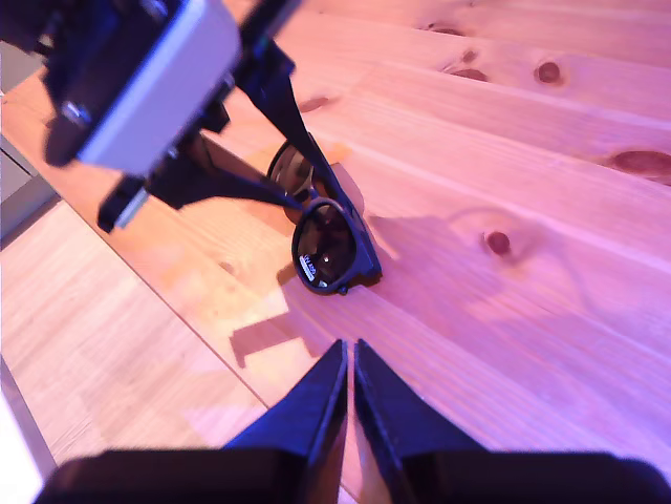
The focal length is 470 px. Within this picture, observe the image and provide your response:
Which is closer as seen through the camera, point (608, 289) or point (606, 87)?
point (608, 289)

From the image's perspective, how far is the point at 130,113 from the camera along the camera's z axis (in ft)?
0.510

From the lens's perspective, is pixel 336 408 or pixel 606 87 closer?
pixel 336 408

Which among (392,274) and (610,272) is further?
(392,274)

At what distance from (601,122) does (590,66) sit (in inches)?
2.39

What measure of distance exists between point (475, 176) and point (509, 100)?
0.077 m

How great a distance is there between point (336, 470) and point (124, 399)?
4.393ft

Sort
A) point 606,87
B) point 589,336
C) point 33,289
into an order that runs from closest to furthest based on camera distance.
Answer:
point 589,336
point 606,87
point 33,289

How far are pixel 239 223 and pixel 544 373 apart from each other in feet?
0.759

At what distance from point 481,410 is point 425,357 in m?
0.038

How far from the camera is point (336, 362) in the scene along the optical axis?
0.114m

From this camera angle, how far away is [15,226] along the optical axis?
2110 mm

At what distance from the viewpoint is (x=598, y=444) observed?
0.197 metres

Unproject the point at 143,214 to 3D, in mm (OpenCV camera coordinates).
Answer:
(-169, -34, 404)

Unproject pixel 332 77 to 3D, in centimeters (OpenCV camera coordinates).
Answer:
(-0.9, -16.3, 43.7)

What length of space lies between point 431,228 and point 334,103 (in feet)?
0.572

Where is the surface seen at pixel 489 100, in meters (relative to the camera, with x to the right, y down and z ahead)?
(0.107, -0.113, 0.349)

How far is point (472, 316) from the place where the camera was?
9.84 inches

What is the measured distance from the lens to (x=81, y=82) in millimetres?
163

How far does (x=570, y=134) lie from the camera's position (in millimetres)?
303

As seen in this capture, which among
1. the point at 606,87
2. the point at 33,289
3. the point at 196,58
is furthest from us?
the point at 33,289

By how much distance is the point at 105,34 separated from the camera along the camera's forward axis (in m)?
0.162

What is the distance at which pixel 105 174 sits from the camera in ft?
1.527
